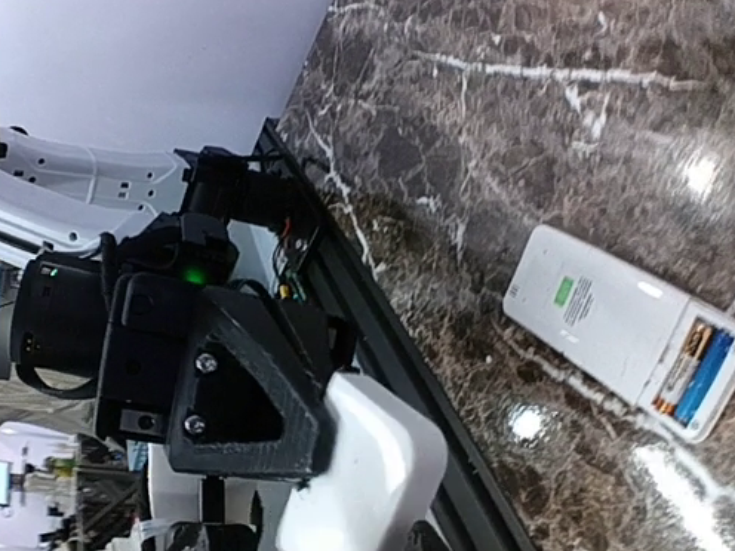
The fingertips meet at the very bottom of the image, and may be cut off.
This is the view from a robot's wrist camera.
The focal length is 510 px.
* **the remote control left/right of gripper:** Right.
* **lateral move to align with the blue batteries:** Right: 16.6 cm.
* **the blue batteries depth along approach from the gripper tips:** 7.4 cm.
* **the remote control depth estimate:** 20.6 cm.
